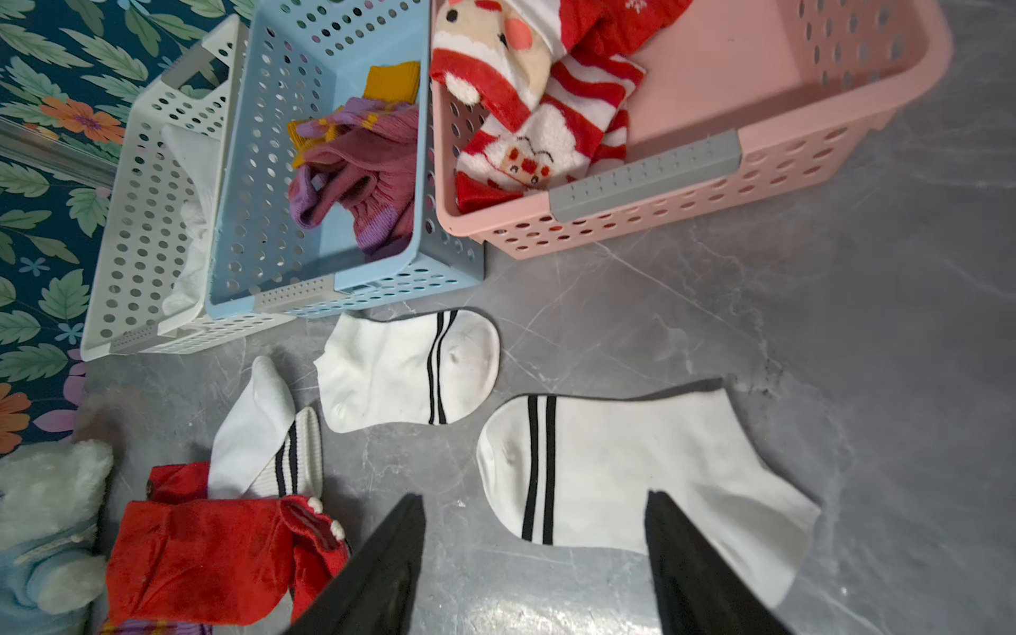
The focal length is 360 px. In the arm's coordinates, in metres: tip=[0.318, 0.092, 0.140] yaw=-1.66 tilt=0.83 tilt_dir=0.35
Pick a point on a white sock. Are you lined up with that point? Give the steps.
White sock: pixel (615, 451)
Spot straight below the gripper: (620, 459)
Offset right in the image ≈ -0.003 m
Offset up in the image ≈ 0.005 m
Image right, in the arm's axes = (cos(yaw), sin(yaw)) = (cos(-1.66), sin(-1.66)) = (-0.089, -0.996)
Image up, in the arm's axes = (-sin(yaw), cos(yaw)) = (0.996, -0.089)
Move = offset right × image right + offset up × image up = -0.003 × (-0.089, -0.996) + 0.005 × (0.996, -0.089) = (0.005, 0.003) m
New position = tip + move = (0.318, 0.092) + (0.005, 0.003) = (0.323, 0.095) m
Distance to move = √(0.005² + 0.003²) = 0.006 m
Lined up (within 0.02 m)? 0.006 < 0.02, so yes
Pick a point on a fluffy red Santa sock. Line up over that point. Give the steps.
Fluffy red Santa sock: pixel (537, 157)
Spot straight below the gripper: (620, 459)
Offset right in the image ≈ -0.029 m
Offset up in the image ≈ 0.165 m
Image right, in the arm's axes = (cos(yaw), sin(yaw)) = (cos(-1.66), sin(-1.66)) = (-0.089, -0.996)
Image up, in the arm's axes = (-sin(yaw), cos(yaw)) = (0.996, -0.089)
Move = offset right × image right + offset up × image up = -0.029 × (-0.089, -0.996) + 0.165 × (0.996, -0.089) = (0.167, 0.014) m
New position = tip + move = (0.318, 0.092) + (0.167, 0.014) = (0.485, 0.106) m
Distance to move = √(0.167² + 0.014²) = 0.168 m
Lined up before the move (within 0.02 m)? 0.168 ≥ 0.02, so no
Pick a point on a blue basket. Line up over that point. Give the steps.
Blue basket: pixel (283, 268)
Spot straight below the gripper: (620, 459)
Offset right in the image ≈ -0.284 m
Offset up in the image ≈ 0.142 m
Image right, in the arm's axes = (cos(yaw), sin(yaw)) = (cos(-1.66), sin(-1.66)) = (-0.089, -0.996)
Image up, in the arm's axes = (-sin(yaw), cos(yaw)) = (0.996, -0.089)
Move = offset right × image right + offset up × image up = -0.284 × (-0.089, -0.996) + 0.142 × (0.996, -0.089) = (0.167, 0.270) m
New position = tip + move = (0.318, 0.092) + (0.167, 0.270) = (0.485, 0.362) m
Distance to move = √(0.167² + 0.270²) = 0.317 m
Lined up before the move (within 0.02 m)? 0.317 ≥ 0.02, so no
